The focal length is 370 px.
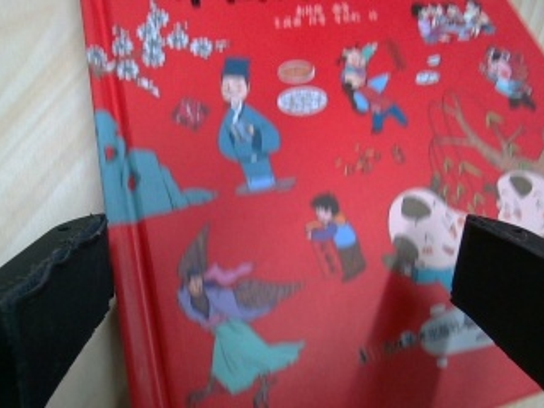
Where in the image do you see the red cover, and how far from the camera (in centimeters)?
[332, 170], 10.9 centimeters

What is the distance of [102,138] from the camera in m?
0.103

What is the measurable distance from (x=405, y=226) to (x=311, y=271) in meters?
0.030

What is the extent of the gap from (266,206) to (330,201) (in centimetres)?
1.8

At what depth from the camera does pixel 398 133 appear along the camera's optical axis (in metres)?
0.120

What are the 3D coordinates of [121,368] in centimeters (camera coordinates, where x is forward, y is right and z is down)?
(8.5, -3.6, 3.9)

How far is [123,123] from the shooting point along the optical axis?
0.343 feet

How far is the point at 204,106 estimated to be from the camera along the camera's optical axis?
113 mm

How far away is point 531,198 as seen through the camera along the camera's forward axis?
116 millimetres

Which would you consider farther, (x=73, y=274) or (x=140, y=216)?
(x=140, y=216)

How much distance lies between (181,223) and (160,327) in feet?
0.087

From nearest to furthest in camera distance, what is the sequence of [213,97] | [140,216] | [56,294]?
1. [56,294]
2. [140,216]
3. [213,97]

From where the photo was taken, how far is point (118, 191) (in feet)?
0.313

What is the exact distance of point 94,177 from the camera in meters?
0.107

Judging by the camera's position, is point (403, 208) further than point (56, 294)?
Yes

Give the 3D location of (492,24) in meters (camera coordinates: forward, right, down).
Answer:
(0.158, 0.091, -0.075)

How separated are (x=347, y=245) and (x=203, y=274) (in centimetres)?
3.9

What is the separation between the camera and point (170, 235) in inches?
3.72
